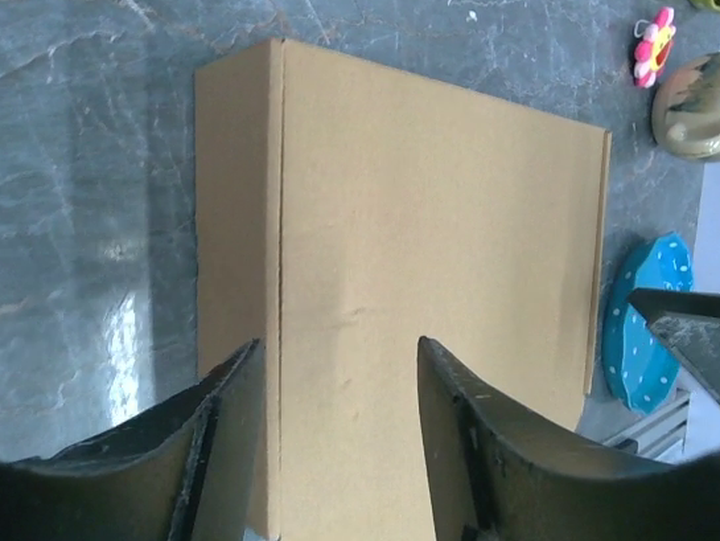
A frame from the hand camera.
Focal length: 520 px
**Question:** Can you estimate how far the spot at pixel column 707, row 372 is from the box at column 431, row 216?
**Answer:** My estimate is 18.4 cm.

**Question:** From this vantage point, how far off is the box at column 431, row 216?
**Answer:** Depth: 23.1 cm.

**Question:** how far behind the spot at pixel column 707, row 372, depth-wise, is the spot at pixel column 658, row 1?
**Answer:** Around 23.6 cm deeper.

**Question:** I want to know how far the spot at pixel column 356, row 326 is from the spot at pixel column 658, row 1.
**Answer:** Estimated: 51.6 cm.

